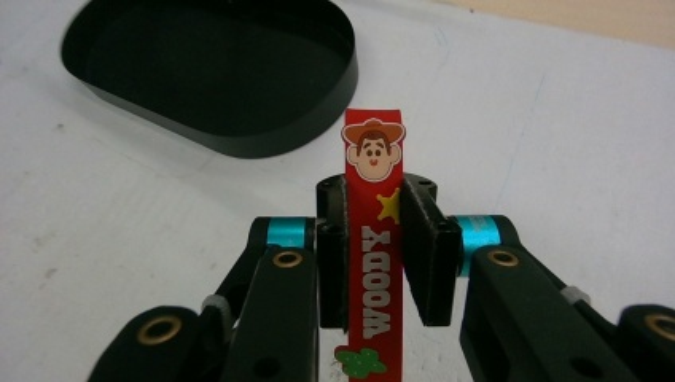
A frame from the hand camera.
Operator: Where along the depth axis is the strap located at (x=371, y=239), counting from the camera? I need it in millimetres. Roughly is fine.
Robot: ~97 millimeters
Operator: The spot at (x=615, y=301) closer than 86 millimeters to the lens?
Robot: no
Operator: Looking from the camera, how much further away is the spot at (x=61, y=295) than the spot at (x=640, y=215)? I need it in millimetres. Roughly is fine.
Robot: ~40 millimeters
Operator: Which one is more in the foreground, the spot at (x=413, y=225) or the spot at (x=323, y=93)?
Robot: the spot at (x=413, y=225)
